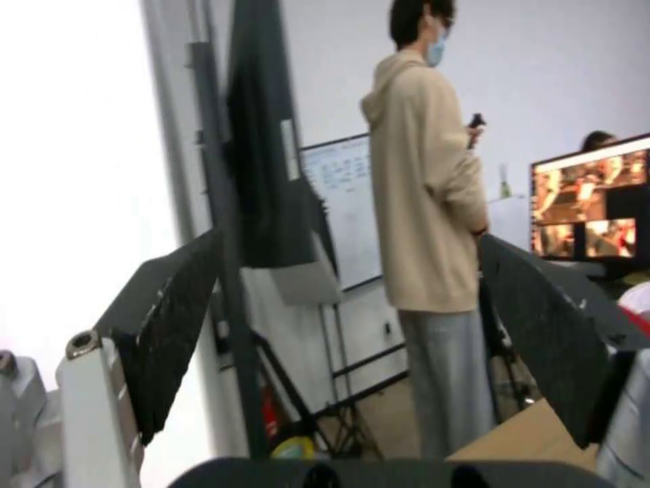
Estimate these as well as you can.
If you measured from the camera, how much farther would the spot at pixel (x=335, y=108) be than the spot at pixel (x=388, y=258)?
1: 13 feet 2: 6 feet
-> 2
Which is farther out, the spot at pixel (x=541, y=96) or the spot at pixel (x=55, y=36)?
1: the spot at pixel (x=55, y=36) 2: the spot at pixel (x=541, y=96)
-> 2
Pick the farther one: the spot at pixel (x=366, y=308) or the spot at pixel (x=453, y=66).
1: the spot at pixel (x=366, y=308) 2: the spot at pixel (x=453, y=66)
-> 2
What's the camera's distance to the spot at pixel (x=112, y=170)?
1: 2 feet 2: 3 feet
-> 1
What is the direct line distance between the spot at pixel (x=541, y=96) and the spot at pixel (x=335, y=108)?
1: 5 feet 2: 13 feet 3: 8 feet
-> 3
